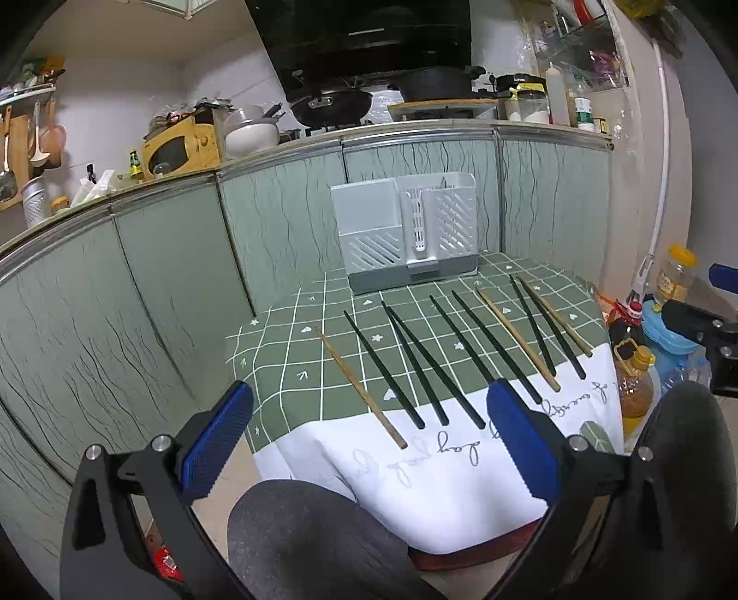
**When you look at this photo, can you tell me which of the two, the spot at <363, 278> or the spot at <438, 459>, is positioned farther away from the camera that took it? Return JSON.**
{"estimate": "spot at <363, 278>"}

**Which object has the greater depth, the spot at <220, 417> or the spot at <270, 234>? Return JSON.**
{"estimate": "spot at <270, 234>"}

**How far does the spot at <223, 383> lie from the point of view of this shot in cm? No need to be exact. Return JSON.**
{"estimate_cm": 84}

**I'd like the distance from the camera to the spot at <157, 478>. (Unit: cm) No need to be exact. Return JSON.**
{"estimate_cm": 5}

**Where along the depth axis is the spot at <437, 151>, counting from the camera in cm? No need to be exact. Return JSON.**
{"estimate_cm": 70}

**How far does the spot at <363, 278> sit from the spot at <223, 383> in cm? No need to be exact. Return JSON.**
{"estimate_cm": 67}

